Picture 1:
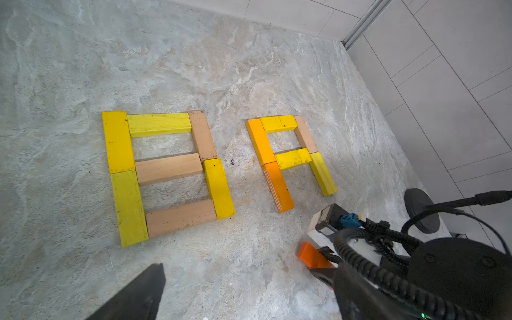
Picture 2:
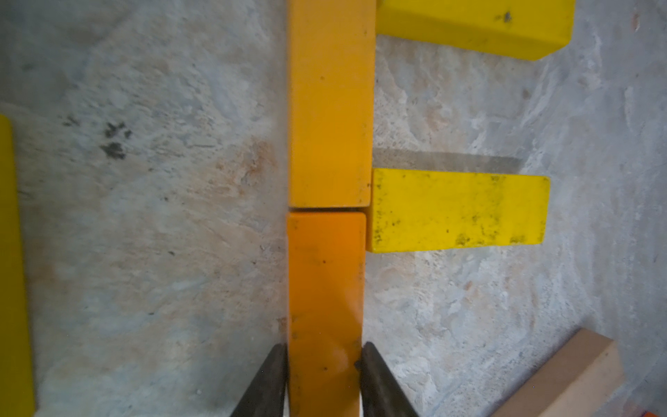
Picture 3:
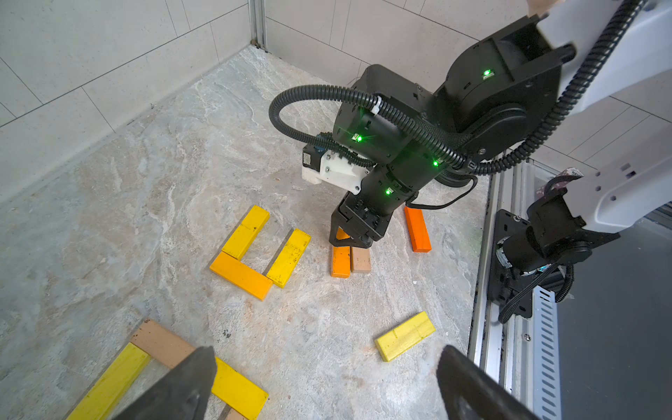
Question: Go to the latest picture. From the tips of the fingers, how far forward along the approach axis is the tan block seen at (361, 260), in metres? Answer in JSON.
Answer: {"estimate_m": 0.251}

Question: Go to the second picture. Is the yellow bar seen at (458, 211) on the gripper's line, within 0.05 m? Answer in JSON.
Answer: {"estimate": false}

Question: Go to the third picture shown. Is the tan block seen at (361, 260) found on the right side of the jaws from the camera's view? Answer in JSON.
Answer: {"estimate": true}

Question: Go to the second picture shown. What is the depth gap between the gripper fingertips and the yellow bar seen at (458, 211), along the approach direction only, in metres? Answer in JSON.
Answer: {"estimate_m": 0.023}

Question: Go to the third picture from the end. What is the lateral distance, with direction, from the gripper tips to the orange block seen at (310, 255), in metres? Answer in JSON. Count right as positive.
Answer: {"right_m": 0.101}

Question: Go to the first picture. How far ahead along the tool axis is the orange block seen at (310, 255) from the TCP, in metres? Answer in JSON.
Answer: {"estimate_m": 0.136}

